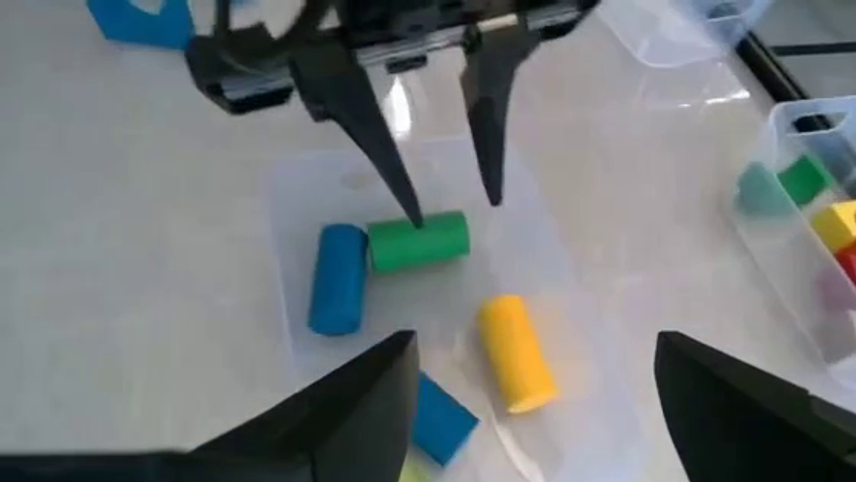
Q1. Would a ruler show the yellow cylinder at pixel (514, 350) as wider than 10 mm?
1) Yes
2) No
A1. 1

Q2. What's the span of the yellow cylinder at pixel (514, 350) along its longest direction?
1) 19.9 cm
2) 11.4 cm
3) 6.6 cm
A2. 3

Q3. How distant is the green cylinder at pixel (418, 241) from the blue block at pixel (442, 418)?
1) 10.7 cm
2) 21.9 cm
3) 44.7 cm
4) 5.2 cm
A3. 1

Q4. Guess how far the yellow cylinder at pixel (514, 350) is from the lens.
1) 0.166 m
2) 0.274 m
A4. 2

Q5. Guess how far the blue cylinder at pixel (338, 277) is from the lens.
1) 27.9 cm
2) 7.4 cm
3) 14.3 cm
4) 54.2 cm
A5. 1

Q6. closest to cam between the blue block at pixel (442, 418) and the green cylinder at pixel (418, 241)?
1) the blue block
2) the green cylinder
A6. 1

